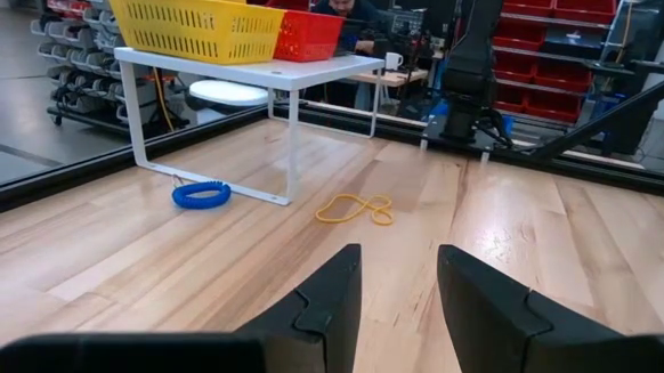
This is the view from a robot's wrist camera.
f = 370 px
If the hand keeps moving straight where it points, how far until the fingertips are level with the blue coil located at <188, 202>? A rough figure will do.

around 25 cm

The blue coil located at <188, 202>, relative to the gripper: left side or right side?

left

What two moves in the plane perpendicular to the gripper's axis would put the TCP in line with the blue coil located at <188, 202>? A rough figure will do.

19 cm to the left, then 8 cm down

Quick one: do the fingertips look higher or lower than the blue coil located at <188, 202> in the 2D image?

lower

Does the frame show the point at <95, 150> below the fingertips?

no

